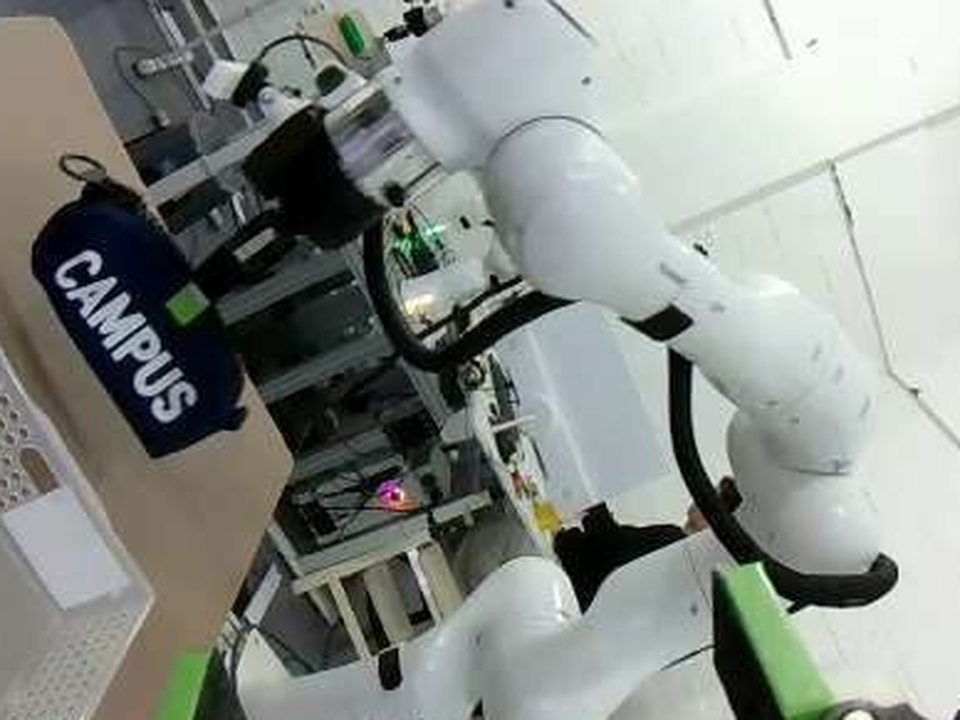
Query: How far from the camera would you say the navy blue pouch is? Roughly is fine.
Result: The camera is 630 millimetres from the navy blue pouch.
